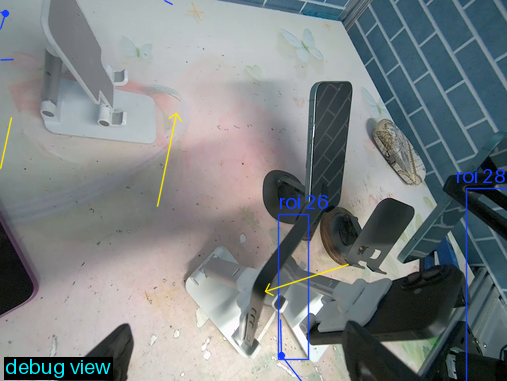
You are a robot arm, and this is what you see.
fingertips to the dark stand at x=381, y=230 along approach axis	190 mm.
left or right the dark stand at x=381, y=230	Right.
